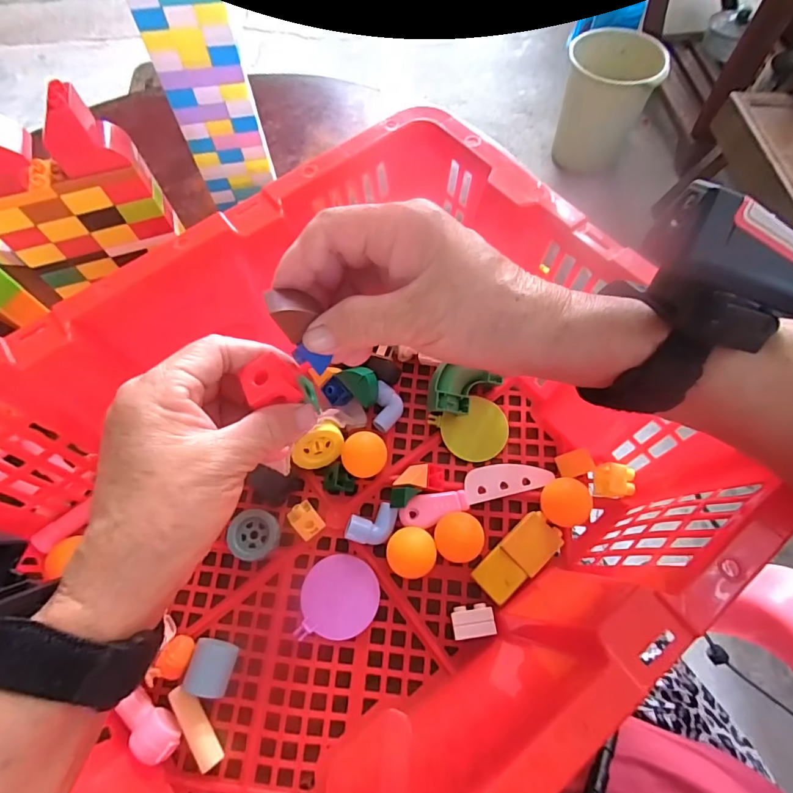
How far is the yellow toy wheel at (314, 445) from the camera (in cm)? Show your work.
Edges: (297, 467), (341, 429)
Actual span across the line of sight ≈ 4.7 cm
Span in the image = √((341 - 297)² + (467 - 429)²) = 58 px
Focal length ≈ 470 px
Depth = focal length × actual span / span in the image = 470 × 4.7 / 58 = 38.1 cm
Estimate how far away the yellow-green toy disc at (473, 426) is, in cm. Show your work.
Edges: (446, 448), (504, 413)
Actual span across the line of sight ≈ 6.0 cm
Span in the image = √((504 - 446)² + (448 - 413)²) = 68 px
Depth = focal length × actual span / span in the image = 470 × 6.0 / 68 = 41.5 cm
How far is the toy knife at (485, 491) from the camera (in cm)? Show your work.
Edges: (400, 523), (548, 470)
Actual span across the line of sight ≈ 12.7 cm
Span in the image = √((548 - 400)² + (523 - 470)²) = 157 px
Depth = focal length × actual span / span in the image = 470 × 12.7 / 157 = 38.0 cm
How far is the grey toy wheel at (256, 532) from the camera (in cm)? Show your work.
Edges: (225, 535), (280, 535)
Actual span across the line of sight ≈ 4.3 cm
Span in the image = 280 - 225 = 55 px
Depth = focal length × actual span / span in the image = 470 × 4.3 / 55 = 36.7 cm
